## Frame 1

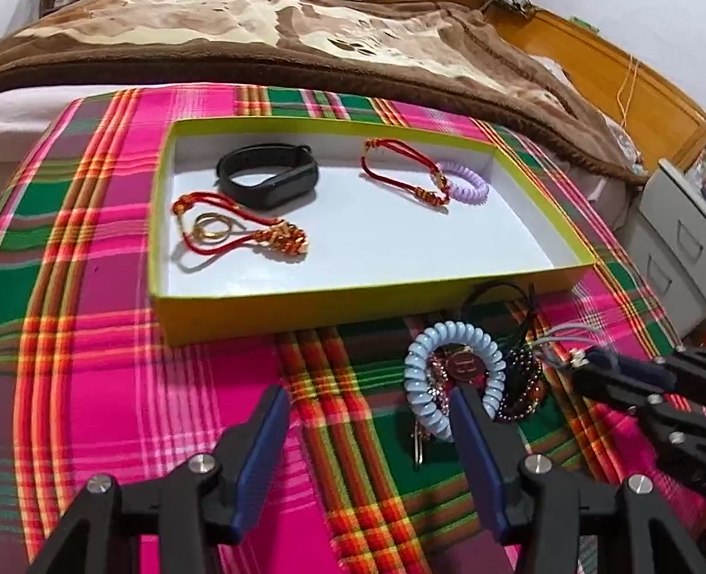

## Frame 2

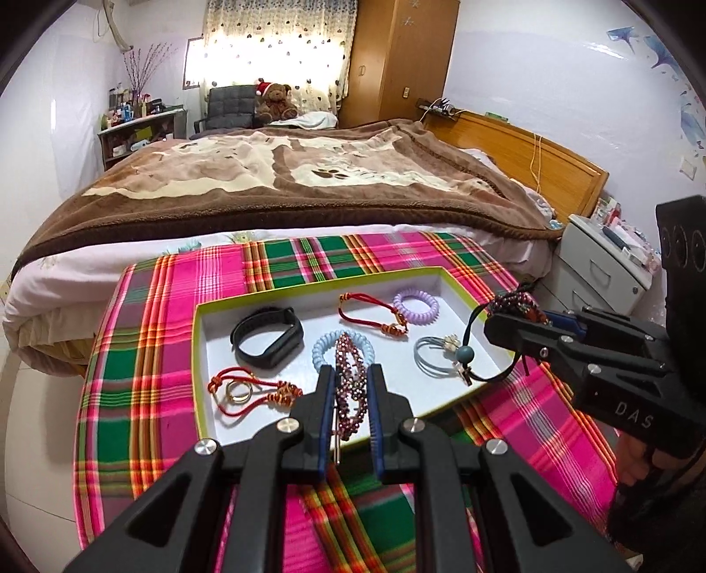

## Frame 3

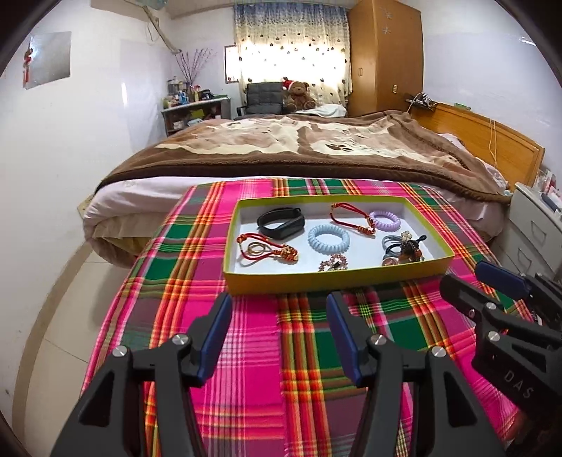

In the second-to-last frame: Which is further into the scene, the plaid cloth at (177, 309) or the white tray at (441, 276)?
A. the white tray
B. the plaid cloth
A. the white tray

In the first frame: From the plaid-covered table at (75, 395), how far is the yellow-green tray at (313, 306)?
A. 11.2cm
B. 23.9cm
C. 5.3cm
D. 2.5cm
A. 11.2cm

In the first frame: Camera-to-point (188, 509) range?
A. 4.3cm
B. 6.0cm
B. 6.0cm

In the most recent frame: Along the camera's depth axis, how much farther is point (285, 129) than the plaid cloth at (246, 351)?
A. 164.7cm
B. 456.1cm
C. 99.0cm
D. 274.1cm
C. 99.0cm

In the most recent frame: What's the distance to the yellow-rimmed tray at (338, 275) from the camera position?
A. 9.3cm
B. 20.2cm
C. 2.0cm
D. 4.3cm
B. 20.2cm

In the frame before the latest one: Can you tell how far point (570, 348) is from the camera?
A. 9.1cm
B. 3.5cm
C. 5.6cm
A. 9.1cm

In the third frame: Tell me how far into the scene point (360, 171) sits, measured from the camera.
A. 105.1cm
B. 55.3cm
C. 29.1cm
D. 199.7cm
B. 55.3cm

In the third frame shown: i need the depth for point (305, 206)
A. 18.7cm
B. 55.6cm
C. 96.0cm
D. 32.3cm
D. 32.3cm

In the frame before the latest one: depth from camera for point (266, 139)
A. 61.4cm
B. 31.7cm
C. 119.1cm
C. 119.1cm

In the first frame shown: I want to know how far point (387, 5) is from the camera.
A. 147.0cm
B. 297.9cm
A. 147.0cm

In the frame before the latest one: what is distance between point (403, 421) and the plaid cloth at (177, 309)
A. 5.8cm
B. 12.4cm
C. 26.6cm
C. 26.6cm

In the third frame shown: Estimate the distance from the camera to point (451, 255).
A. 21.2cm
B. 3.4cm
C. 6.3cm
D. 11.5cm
A. 21.2cm

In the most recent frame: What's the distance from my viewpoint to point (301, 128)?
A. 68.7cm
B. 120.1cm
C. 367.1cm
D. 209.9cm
B. 120.1cm

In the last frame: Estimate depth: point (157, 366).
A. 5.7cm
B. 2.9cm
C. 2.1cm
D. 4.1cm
A. 5.7cm

